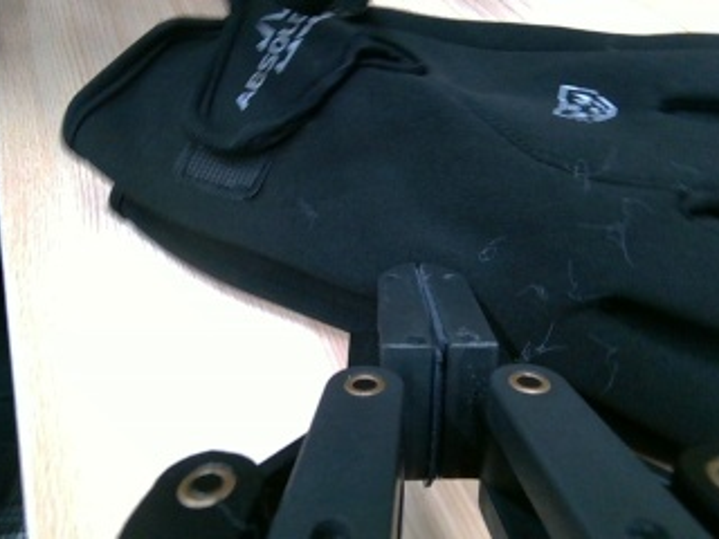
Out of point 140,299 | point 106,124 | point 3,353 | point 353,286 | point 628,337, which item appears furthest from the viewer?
point 3,353

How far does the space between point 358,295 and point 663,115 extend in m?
0.085

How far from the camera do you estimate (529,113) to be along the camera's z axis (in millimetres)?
112

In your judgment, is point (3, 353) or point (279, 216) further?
point (3, 353)

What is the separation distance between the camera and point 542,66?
0.404 ft

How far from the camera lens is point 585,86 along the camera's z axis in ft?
0.388

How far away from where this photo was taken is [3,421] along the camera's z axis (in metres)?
0.220

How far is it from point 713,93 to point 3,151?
22.5cm

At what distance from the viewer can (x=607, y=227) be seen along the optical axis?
4.00 inches

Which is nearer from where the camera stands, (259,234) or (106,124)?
(259,234)

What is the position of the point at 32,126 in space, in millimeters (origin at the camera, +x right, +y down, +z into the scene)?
(-122, -53, 185)

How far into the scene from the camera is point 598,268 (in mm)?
95

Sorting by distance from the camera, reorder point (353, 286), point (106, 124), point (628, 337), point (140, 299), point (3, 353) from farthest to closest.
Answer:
1. point (3, 353)
2. point (106, 124)
3. point (140, 299)
4. point (353, 286)
5. point (628, 337)

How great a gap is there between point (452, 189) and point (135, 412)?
0.096 m

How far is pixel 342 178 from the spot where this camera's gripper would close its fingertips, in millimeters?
35

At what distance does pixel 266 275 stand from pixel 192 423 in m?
0.041

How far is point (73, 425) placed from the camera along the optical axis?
127 mm

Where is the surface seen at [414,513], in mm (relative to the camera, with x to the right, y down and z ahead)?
(12, 51, 102)

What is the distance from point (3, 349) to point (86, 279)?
12.9 cm

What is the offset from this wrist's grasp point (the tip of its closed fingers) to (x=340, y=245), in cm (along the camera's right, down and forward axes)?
(-1.7, -1.2, 0.4)

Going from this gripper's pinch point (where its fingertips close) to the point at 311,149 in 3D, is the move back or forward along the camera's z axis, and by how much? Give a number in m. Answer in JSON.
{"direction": "forward", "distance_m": 0.021}

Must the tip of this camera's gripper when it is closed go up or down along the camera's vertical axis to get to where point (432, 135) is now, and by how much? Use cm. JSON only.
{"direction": "up", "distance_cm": 3.9}

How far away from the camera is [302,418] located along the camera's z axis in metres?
0.118

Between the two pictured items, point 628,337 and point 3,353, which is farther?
point 3,353

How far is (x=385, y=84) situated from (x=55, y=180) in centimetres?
12.0

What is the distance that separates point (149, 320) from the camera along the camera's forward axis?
0.138 m

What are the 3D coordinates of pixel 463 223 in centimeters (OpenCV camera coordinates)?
(2.3, -1.0, 10.5)
